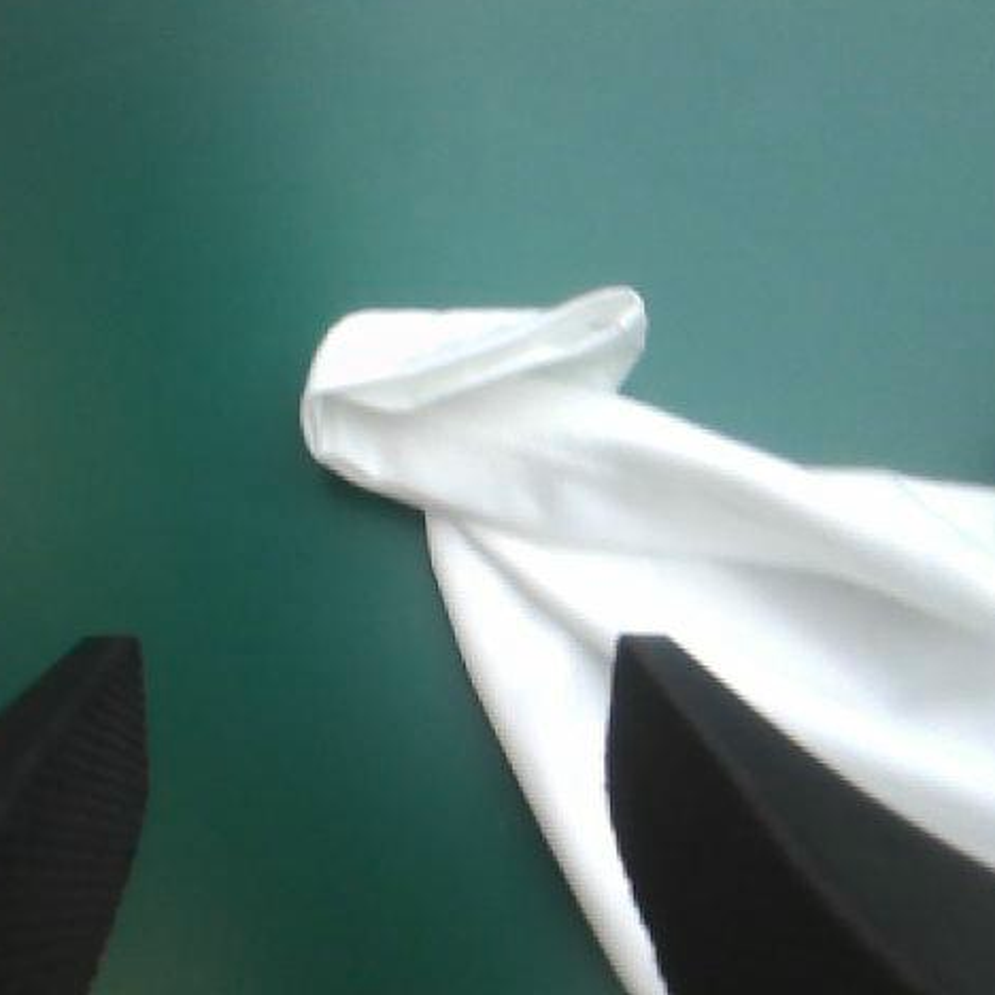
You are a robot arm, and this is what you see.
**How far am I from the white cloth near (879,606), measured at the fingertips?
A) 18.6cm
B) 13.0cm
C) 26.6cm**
A)

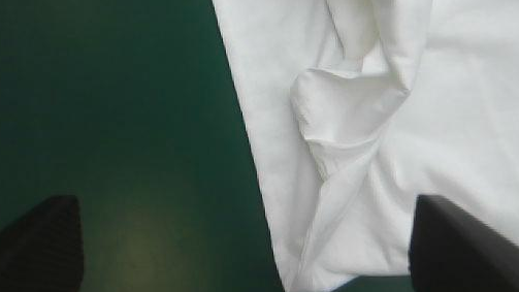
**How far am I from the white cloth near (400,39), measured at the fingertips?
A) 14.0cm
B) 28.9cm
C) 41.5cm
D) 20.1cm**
D)

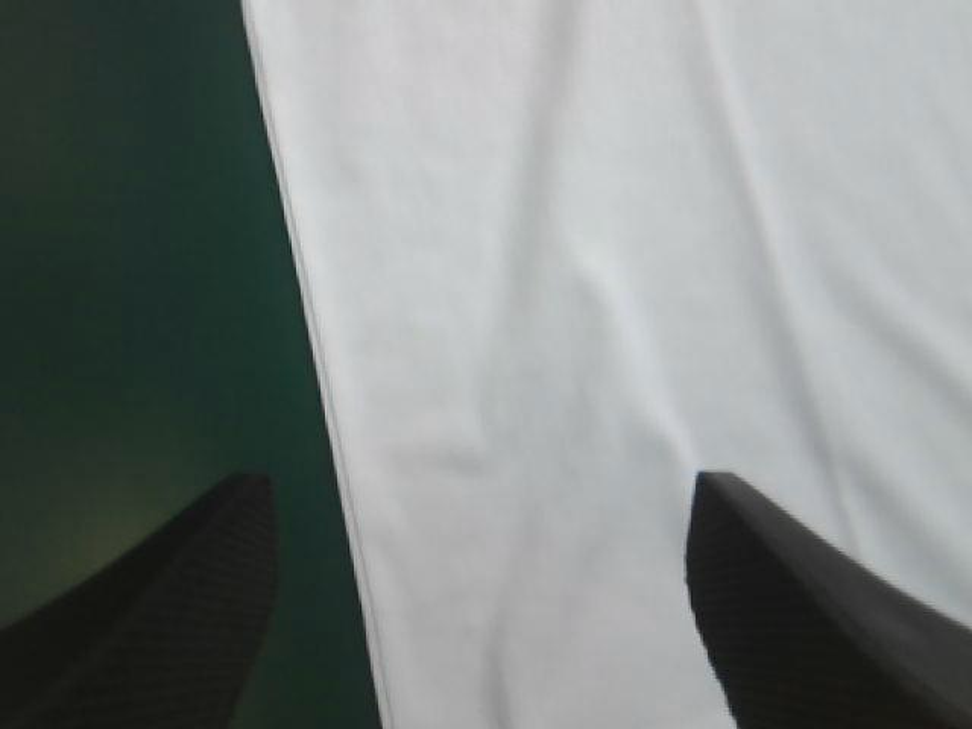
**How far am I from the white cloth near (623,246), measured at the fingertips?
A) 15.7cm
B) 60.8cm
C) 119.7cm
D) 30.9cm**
A)

